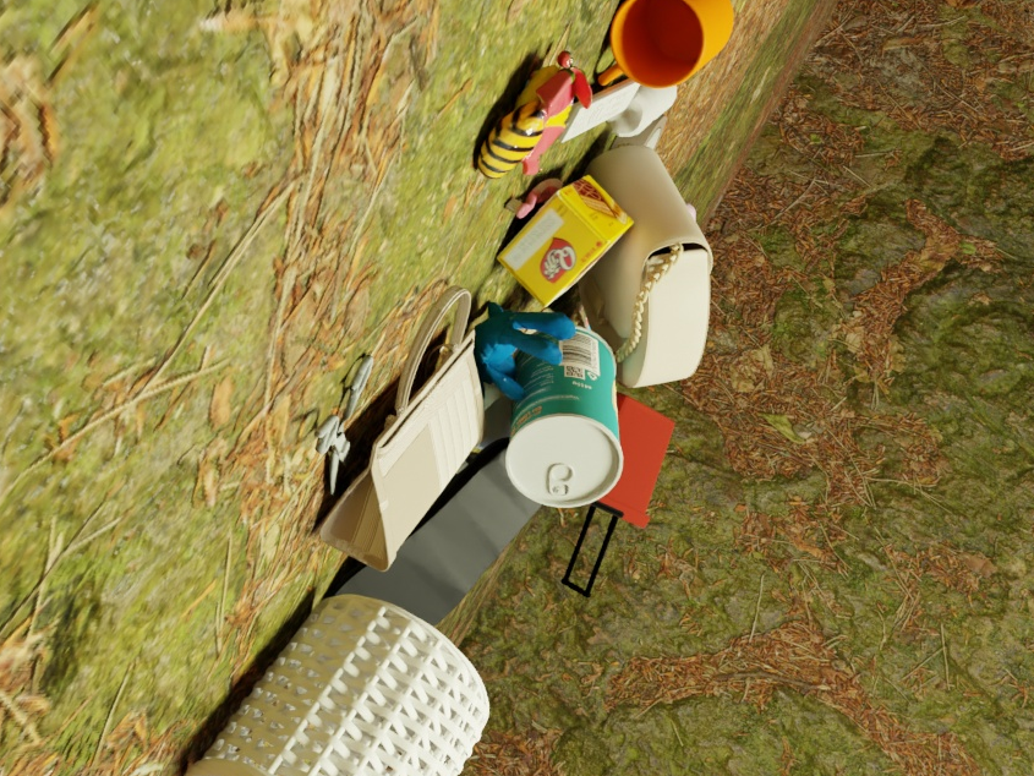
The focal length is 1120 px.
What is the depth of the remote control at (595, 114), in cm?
93.9
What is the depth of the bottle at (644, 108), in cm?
106.0
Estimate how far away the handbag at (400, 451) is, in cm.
85.7
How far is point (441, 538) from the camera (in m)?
1.034
